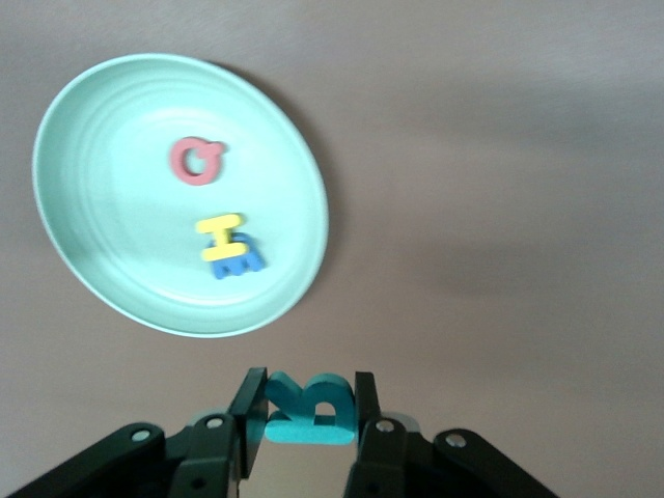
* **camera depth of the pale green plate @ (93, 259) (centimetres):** 30
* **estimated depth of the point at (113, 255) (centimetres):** 31
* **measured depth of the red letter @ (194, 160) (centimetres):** 28
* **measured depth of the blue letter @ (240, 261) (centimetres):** 30
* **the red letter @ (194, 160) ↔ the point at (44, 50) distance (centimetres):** 11
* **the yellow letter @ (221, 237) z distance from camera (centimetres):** 28
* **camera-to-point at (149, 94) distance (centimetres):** 26
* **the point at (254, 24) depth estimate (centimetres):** 24
